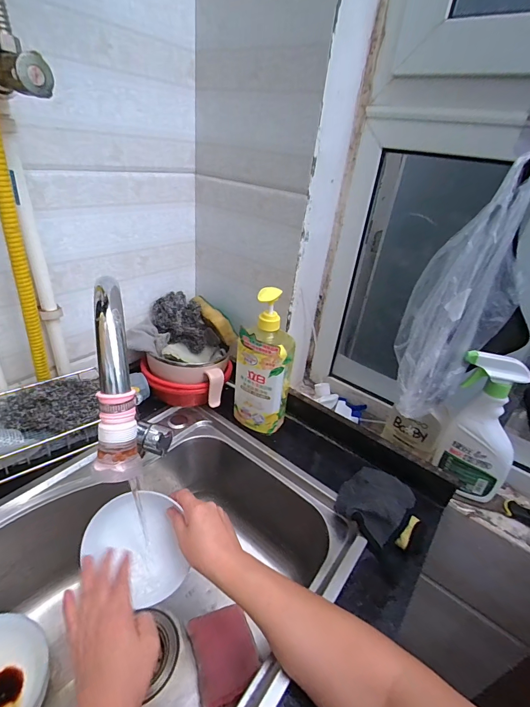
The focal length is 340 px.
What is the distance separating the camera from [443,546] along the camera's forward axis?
61.0 centimetres

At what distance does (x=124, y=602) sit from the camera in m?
0.363

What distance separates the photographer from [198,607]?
1.916 feet

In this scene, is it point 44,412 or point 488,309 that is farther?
point 488,309

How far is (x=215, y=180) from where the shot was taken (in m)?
0.622

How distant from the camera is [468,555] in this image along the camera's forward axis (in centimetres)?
58.2

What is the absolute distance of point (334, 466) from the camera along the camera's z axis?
587mm

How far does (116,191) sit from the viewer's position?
1.794ft

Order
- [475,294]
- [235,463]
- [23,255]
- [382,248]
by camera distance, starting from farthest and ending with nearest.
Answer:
[382,248]
[235,463]
[475,294]
[23,255]

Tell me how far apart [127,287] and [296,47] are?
17.44 inches

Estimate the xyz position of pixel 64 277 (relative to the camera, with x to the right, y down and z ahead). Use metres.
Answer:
(-0.308, -0.116, 0.529)

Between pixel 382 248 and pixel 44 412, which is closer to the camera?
pixel 44 412

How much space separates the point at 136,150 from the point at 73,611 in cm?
62.6

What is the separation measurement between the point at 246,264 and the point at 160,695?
0.672 m

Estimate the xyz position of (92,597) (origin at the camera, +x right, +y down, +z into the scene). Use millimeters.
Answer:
(-189, 266, 376)

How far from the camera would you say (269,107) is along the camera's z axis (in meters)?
0.507

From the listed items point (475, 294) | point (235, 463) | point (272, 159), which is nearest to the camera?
point (475, 294)

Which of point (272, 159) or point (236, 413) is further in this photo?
point (236, 413)

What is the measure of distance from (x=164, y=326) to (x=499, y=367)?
0.564 m

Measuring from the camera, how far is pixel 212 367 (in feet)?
2.086

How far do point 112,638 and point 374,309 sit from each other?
1.210 metres

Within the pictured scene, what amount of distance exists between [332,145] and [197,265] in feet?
1.154

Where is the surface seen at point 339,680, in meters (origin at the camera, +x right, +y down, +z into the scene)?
(0.069, 0.301, 0.317)
